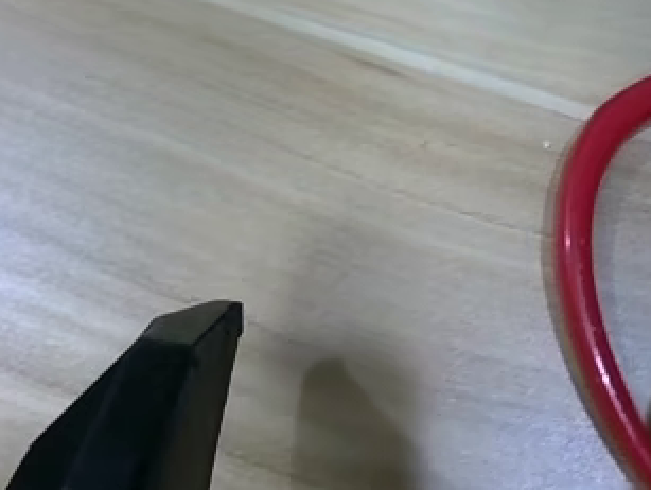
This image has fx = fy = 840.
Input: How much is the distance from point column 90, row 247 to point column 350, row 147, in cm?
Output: 5.0
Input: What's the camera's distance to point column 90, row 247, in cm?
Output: 15.7
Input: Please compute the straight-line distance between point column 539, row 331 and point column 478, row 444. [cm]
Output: 2.2
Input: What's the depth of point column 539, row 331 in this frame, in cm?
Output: 13.8
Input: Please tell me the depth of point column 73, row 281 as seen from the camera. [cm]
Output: 15.5
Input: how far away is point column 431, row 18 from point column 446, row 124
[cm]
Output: 2.2
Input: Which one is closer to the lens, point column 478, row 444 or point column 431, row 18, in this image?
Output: point column 478, row 444
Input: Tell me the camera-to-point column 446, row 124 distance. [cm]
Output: 15.2
